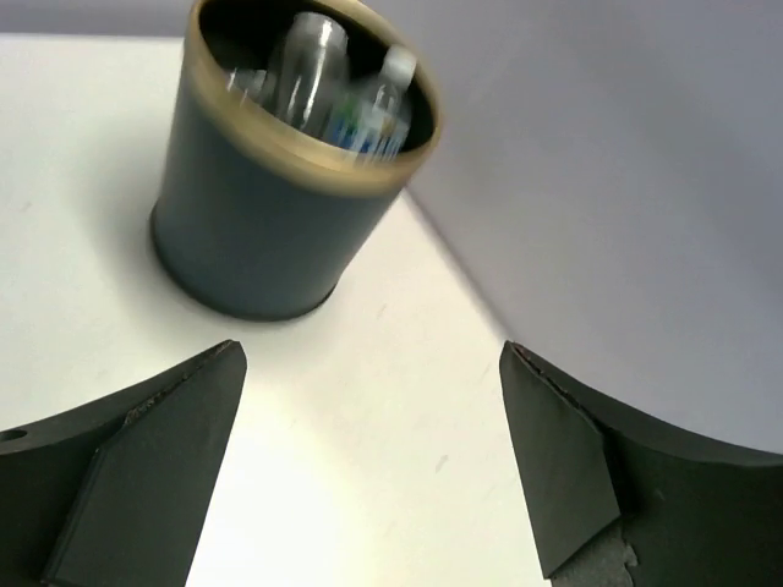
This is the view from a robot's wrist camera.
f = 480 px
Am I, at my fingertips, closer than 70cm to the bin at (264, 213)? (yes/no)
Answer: Yes
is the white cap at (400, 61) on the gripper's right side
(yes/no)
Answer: Yes
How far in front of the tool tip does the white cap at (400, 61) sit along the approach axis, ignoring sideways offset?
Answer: 37.4cm along the approach axis.
